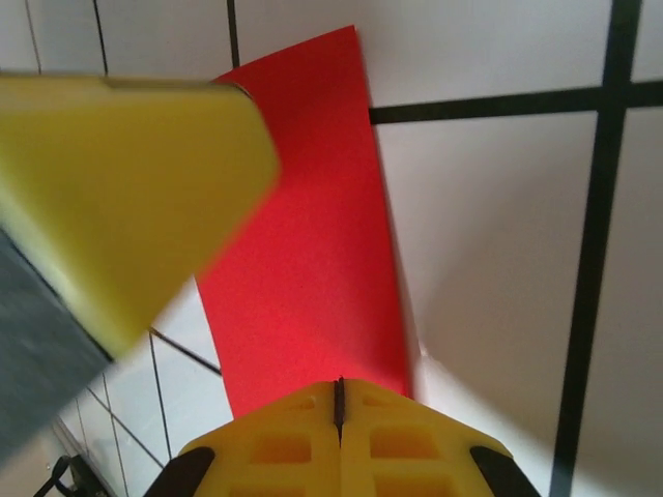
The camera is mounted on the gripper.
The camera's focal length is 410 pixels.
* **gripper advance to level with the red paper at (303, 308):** 0.039 meters
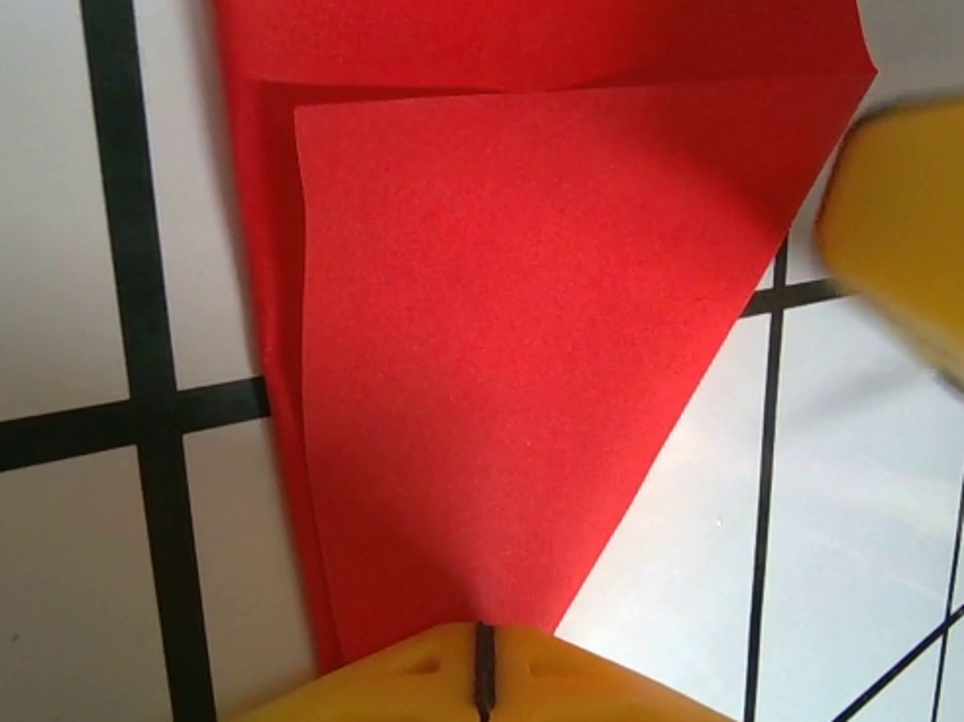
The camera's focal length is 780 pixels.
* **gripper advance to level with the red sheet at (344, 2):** 0.010 meters
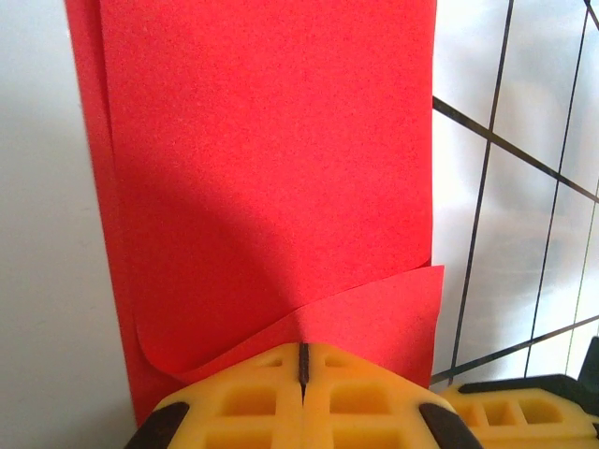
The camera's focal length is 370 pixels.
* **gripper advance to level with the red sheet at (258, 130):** 0.012 meters
